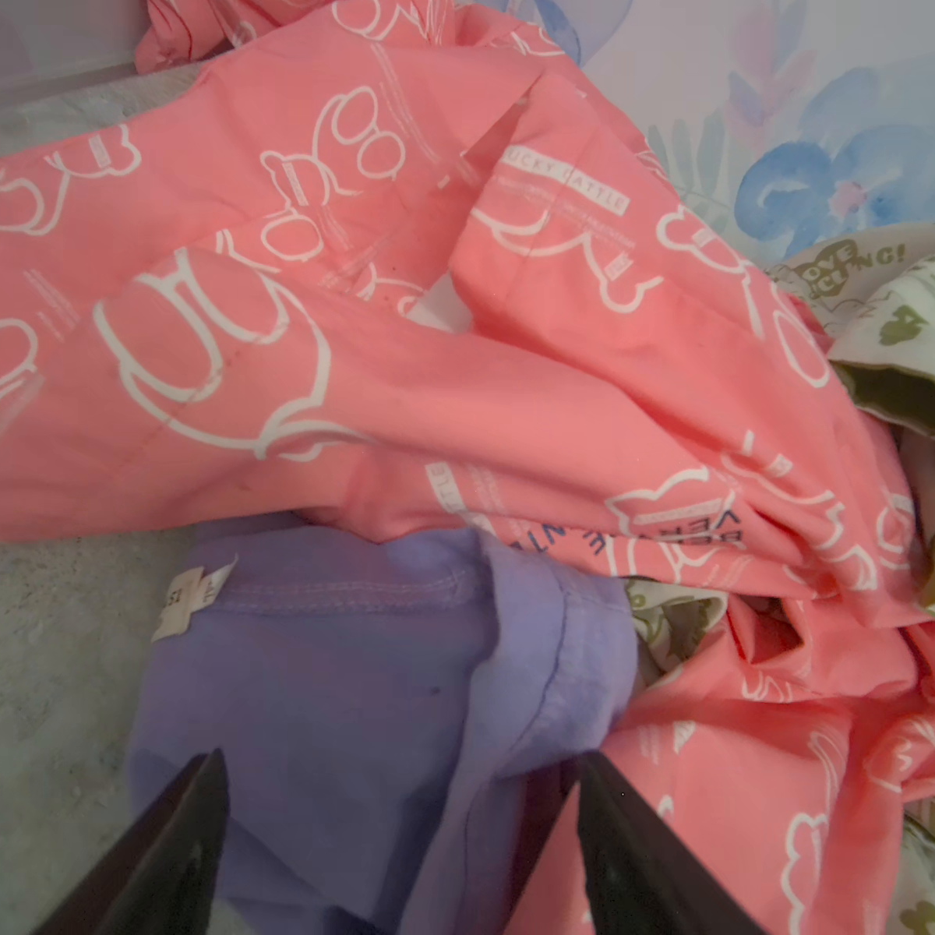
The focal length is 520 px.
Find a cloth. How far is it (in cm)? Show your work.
Location: (409, 670)
Edges: (133, 728), (603, 736)
Size in pixels = sqrt((603 - 133)^2 + (736 - 728)^2) = 470 px
Actual size ≈ 11.1 cm
Depth = focal length * actual size / size in pixels = 520 * 11.1 / 470 = 12.3 cm
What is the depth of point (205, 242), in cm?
18.5
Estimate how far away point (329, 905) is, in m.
0.117
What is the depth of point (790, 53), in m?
0.342
